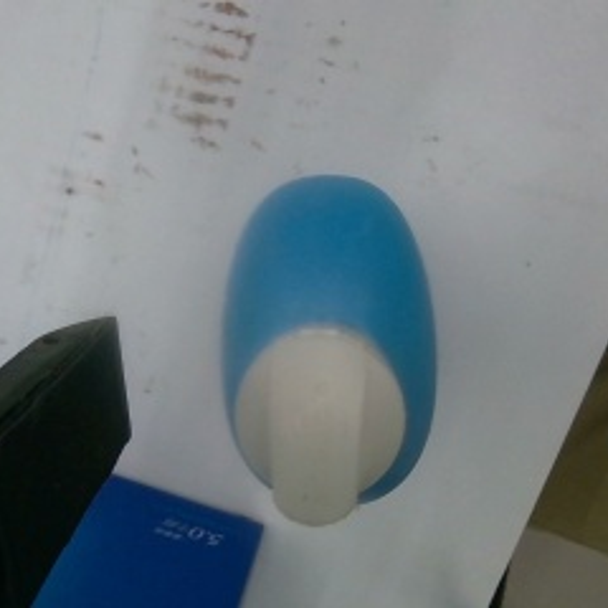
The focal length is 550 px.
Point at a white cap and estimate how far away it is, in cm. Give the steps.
Position in the image: (320, 406)
Edge pixels: (271, 347), (366, 485)
Size in pixels = √((366 - 271)² + (485 - 347)²) = 168 px
True size ≈ 3.1 cm
Distance = focal length · true size / size in pixels = 550 · 3.1 / 168 = 10.1 cm
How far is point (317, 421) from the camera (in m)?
0.10
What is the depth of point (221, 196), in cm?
28.7
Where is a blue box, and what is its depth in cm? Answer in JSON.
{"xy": [158, 551], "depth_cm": 26.4}
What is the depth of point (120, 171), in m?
0.29
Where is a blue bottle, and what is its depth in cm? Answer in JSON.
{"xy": [330, 348], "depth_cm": 10.2}
